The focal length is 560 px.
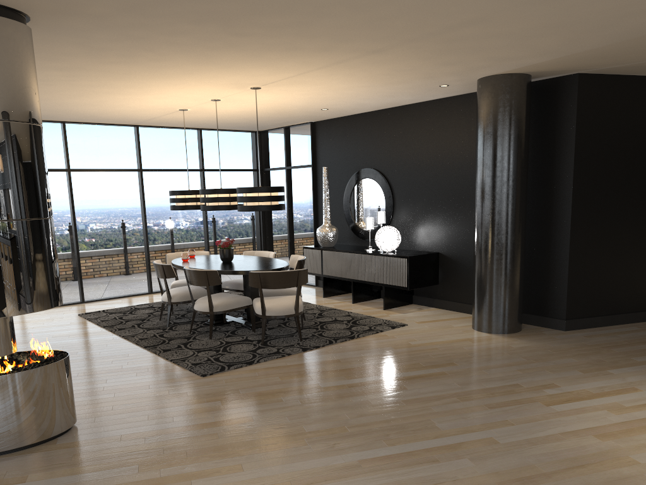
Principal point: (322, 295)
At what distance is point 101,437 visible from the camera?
3793 mm

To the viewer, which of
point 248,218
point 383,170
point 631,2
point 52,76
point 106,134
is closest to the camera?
point 631,2

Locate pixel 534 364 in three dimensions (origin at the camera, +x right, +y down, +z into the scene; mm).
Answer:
(1933, 627, 5086)

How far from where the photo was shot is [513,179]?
5.86 m

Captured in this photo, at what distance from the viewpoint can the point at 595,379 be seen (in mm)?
4658

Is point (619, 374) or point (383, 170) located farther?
point (383, 170)

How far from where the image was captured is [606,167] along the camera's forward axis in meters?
6.03

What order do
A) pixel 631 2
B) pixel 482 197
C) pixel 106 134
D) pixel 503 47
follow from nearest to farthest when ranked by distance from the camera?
1. pixel 631 2
2. pixel 503 47
3. pixel 482 197
4. pixel 106 134

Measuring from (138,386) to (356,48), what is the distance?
3361mm

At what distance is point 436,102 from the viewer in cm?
717

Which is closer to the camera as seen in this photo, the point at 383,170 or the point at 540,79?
the point at 540,79

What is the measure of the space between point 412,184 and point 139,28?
4.59 meters

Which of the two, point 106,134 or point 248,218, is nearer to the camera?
point 106,134

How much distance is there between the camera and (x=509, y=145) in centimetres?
580

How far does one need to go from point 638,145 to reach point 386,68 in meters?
3.02

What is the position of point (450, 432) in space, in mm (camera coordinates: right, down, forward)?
(848, 913, 3717)

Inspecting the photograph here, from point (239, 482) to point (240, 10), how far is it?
2.87 metres

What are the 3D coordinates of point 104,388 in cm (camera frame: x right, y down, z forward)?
(-187, 79, 478)

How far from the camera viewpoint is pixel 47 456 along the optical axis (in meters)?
3.55

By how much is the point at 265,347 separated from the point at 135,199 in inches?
178

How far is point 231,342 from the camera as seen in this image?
6069 millimetres

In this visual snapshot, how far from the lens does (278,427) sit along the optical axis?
12.7 feet

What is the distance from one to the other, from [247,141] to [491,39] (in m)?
6.47
